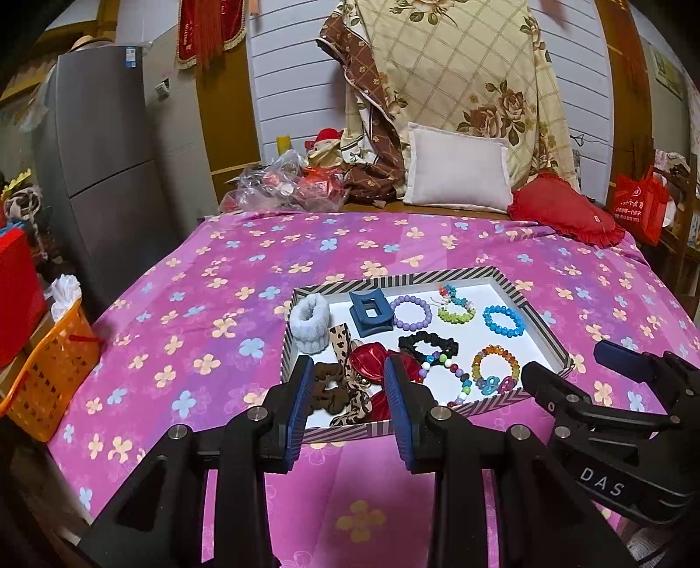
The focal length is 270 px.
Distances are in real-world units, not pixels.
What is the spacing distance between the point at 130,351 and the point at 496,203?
1084 mm

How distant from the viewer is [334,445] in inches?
9.23

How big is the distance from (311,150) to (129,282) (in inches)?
41.39

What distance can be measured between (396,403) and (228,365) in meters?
0.30

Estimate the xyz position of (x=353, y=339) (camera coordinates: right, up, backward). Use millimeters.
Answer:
(3, -59, -350)

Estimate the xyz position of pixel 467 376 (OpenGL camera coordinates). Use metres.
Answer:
(0.134, -0.094, -0.278)

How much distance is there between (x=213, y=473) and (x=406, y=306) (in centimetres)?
33.8

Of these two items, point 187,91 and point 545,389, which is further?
point 187,91

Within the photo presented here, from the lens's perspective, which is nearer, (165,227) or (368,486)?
(368,486)

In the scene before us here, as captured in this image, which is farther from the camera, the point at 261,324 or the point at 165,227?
the point at 165,227

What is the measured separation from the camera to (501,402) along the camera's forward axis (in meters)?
0.23

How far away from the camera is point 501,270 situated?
0.46 metres

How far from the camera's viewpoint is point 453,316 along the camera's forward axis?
1.156 ft

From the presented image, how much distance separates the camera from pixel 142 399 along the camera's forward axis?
0.27m

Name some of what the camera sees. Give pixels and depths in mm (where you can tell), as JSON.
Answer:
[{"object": "orange basket", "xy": [48, 372]}, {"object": "striped tray", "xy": [543, 323], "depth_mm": 288}, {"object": "grey fridge", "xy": [105, 175]}]

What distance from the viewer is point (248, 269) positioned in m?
0.54

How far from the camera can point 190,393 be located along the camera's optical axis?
288 millimetres

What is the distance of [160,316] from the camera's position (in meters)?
0.43
